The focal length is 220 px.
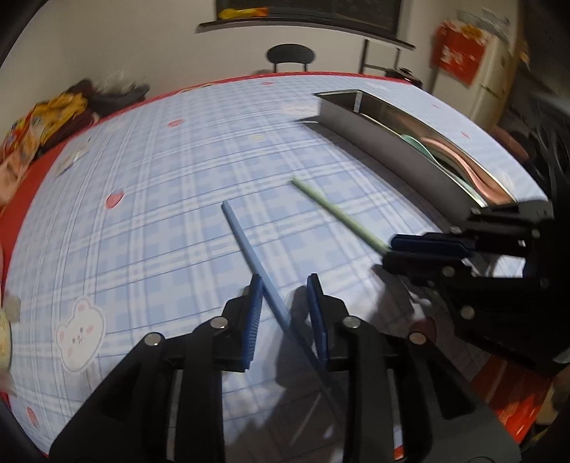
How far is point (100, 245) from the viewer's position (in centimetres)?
14.3

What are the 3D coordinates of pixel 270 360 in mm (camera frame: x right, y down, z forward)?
(-8, 73, 105)

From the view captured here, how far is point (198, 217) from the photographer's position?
16.5cm

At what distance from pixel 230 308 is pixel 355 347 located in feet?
0.186

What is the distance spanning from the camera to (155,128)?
27.1 cm

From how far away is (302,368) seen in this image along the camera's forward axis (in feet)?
0.336

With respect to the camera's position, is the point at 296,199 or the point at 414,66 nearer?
the point at 296,199

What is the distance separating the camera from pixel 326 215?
0.170 m

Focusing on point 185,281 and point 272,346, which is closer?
point 272,346

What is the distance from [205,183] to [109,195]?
11.8cm

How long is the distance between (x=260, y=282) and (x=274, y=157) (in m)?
0.140

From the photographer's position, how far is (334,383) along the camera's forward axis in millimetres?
97

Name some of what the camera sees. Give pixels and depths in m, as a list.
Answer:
- blue chopstick (246, 245): 0.151 m

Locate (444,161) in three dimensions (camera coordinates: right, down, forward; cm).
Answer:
(18.8, -7.9, 20.0)

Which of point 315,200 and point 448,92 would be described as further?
point 448,92

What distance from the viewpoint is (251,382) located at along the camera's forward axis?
97mm

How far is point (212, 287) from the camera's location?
0.429ft

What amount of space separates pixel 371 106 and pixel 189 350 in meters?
0.345
